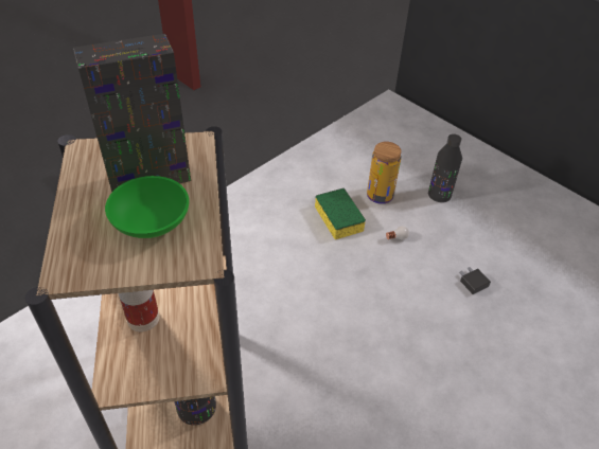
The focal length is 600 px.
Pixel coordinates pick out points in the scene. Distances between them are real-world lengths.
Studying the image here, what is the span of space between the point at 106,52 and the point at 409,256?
850 mm

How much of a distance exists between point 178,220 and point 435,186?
0.866 metres

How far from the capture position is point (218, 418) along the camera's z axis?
1.023 meters

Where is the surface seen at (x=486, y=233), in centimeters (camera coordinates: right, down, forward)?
(42.0, 2.0, 134.5)

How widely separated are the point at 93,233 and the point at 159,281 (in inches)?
4.04

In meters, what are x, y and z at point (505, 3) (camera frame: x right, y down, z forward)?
(0.479, -0.515, 1.384)

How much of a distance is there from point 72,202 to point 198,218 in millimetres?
145

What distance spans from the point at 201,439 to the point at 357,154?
0.806m

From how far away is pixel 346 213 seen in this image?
1324 millimetres

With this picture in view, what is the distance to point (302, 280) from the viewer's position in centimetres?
124.1

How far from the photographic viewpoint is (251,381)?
1081 millimetres

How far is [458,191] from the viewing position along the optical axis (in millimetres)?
1439

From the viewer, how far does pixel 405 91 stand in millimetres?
1751

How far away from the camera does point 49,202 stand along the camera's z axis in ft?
8.469

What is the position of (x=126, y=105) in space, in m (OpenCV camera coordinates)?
(-0.176, -0.122, 0.622)

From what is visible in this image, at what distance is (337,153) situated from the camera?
1523 mm

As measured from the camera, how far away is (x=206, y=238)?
2.177ft

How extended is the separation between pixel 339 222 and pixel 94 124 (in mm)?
747
